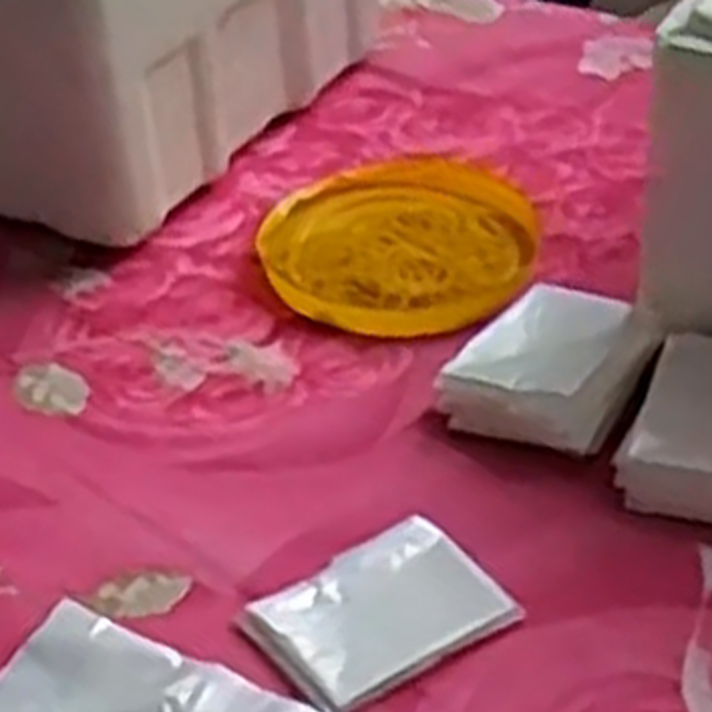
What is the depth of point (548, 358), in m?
0.673
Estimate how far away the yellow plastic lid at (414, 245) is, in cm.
80.8
